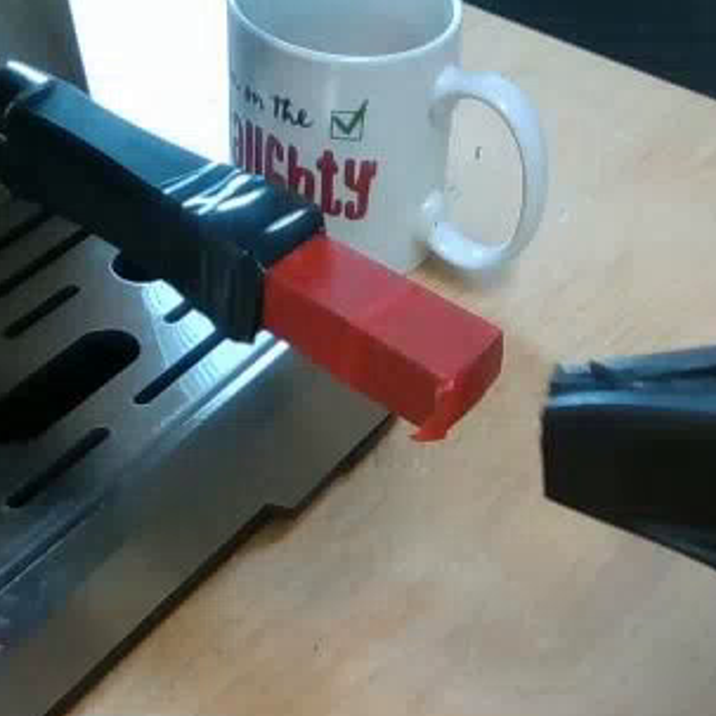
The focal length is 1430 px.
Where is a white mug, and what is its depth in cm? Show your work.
Location: (343, 31)
Edge pixels: (232, 111), (530, 103)
Span in pixels = sqrt((530 - 232)**2 + (111 - 103)**2) = 298 px
Real span ~ 10.4 cm
Distance from the camera = focal length * real span / span in pixels = 1430 * 10.4 / 298 = 49.9 cm
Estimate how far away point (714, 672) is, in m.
0.425
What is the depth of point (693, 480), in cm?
25.0
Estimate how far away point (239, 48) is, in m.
0.483
